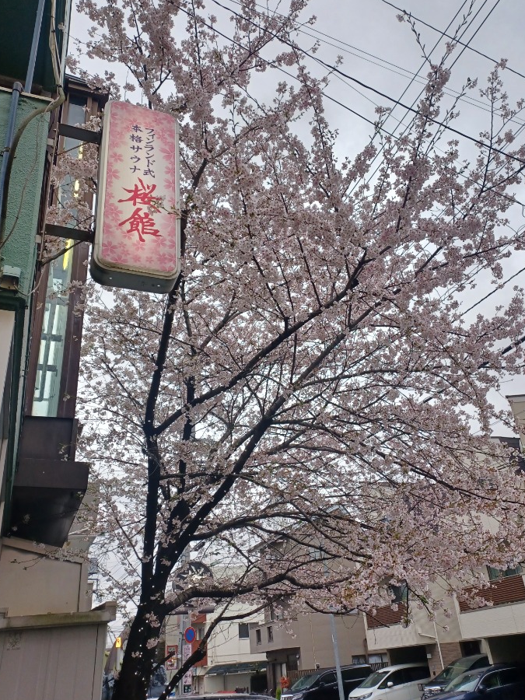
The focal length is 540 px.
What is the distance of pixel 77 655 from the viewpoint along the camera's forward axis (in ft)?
16.9

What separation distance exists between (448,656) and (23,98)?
23743 millimetres

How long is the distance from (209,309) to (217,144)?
249cm

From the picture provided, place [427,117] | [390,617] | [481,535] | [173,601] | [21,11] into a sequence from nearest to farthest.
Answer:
[21,11]
[427,117]
[173,601]
[481,535]
[390,617]

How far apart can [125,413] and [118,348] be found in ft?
3.26

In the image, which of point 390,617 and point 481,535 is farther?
point 390,617

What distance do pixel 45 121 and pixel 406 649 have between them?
2644 cm

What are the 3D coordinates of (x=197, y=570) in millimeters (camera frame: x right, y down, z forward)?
(-1051, 3550, 8960)

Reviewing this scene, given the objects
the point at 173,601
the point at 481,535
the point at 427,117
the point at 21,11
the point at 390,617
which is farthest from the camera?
the point at 390,617

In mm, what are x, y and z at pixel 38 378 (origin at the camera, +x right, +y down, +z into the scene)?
(-2742, 339, 6727)

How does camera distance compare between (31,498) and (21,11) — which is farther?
(31,498)

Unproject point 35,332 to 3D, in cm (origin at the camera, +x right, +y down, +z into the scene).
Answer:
(-247, -20, 595)

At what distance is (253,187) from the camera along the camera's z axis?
5.32 meters

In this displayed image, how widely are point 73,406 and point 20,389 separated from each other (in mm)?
2722

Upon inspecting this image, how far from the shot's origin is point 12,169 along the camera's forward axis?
3.26 m

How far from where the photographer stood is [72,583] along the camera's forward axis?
276 inches

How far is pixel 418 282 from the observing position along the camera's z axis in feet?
18.8

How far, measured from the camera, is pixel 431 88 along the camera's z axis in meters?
5.26

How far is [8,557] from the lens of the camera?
252 inches

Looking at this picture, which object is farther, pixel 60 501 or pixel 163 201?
pixel 60 501

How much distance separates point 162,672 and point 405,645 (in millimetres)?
14547

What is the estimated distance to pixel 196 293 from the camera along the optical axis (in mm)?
6854

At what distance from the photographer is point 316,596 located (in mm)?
7740
